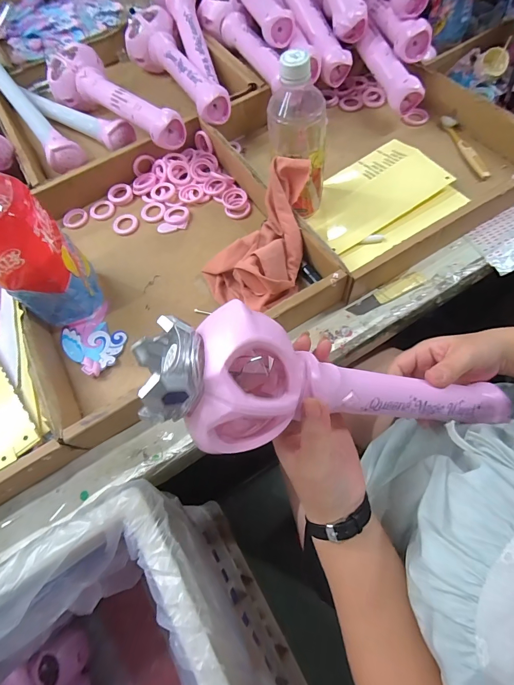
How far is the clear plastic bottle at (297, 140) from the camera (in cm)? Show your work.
Endpoints: (299, 48), (299, 215)
Real size ≈ 20.1 cm
Size in pixels = 215 - 48 = 167 px
Focal length ≈ 350 px
Distance = focal length × real size / size in pixels = 350 × 20.1 / 167 = 42.1 cm
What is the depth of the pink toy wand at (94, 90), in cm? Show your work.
Endpoints: (46, 62), (185, 124)
Real size ≈ 24.5 cm
Size in pixels = √((185 - 46)² + (124 - 62)²) = 152 px
Distance = focal length × real size / size in pixels = 350 × 24.5 / 152 = 56.4 cm
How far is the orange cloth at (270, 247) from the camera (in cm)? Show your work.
Endpoints: (310, 162), (218, 303)
Real size ≈ 20.5 cm
Size in pixels = √((310 - 218)² + (303 - 162)²) = 168 px
Distance = focal length × real size / size in pixels = 350 × 20.5 / 168 = 42.7 cm
